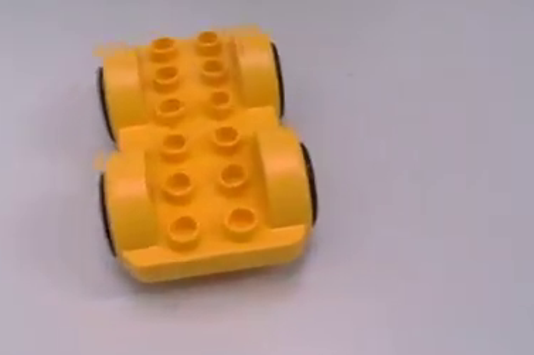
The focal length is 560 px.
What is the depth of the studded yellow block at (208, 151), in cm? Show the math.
Physical span ≈ 5.5 cm
Endpoints: (105, 167), (298, 139)
Span in pixels = √((298 − 105)² + (167 − 139)²) = 195 px
Depth = focal length × physical span ÷ span in pixels = 560 × 5.5 ÷ 195 = 15.8 cm
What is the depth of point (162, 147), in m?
0.170
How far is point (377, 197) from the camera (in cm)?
18.4
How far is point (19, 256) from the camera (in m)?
0.179
